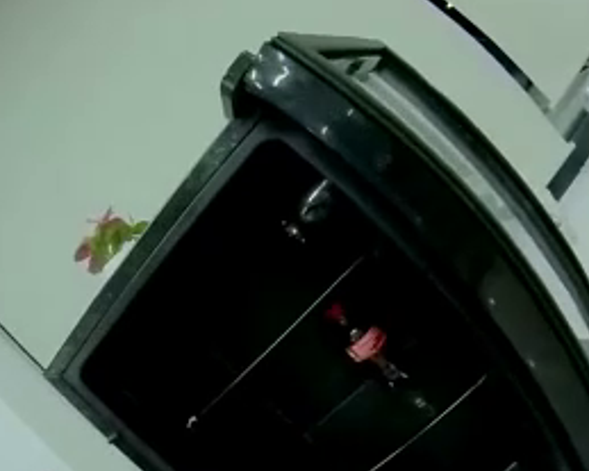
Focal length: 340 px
* **closest to lens, point (285,130) or point (42,331):** point (285,130)
* **point (69,167) range from camera (inches):** 36.9
* **line length point (42,331) to point (69,167) (inches):** 22.7
* **estimated depth of point (7,433) (inches):** 28.0
* **point (7,426) camera distance (inches):** 28.1
* **shallower of point (399,424) and point (478,317):** point (478,317)
